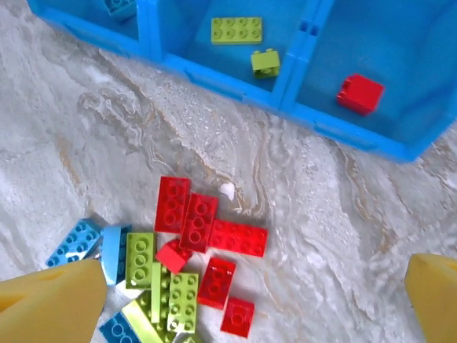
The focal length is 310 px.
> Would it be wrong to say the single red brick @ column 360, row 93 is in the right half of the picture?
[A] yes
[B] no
[B]
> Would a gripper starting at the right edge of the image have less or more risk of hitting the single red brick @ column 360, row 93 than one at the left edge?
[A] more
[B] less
[A]
